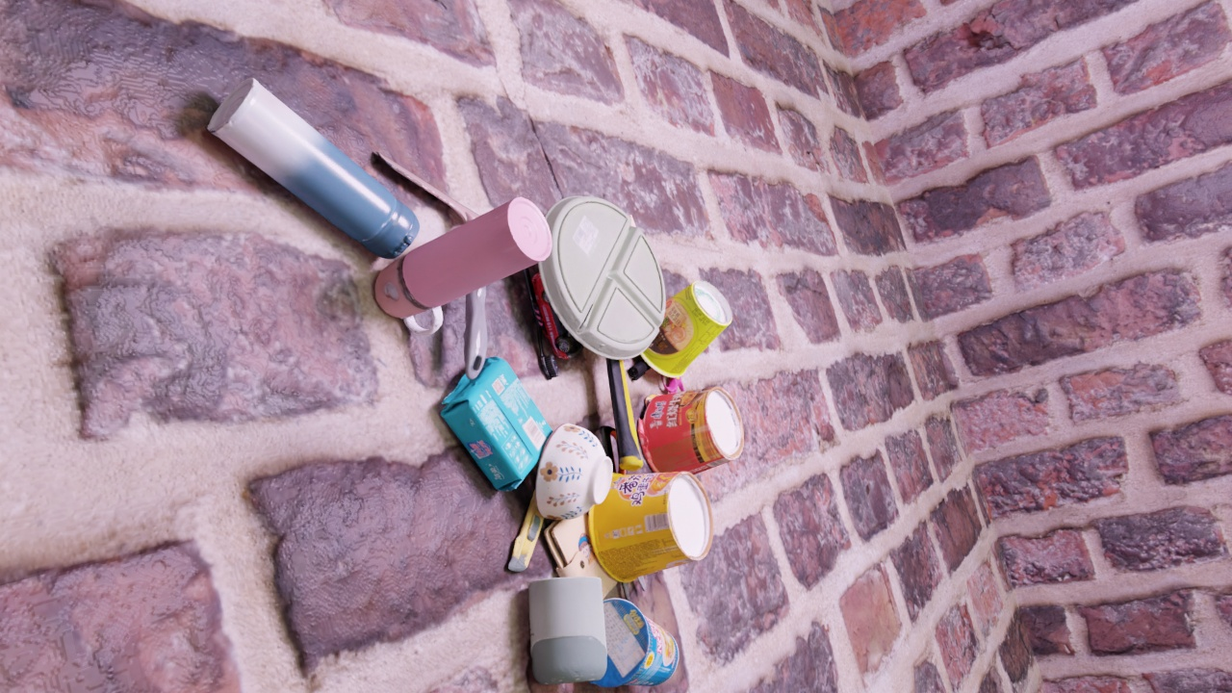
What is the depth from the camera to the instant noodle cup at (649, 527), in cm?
109.7
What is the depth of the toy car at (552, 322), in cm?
114.1
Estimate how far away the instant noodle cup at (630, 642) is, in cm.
104.6
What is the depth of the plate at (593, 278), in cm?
116.4
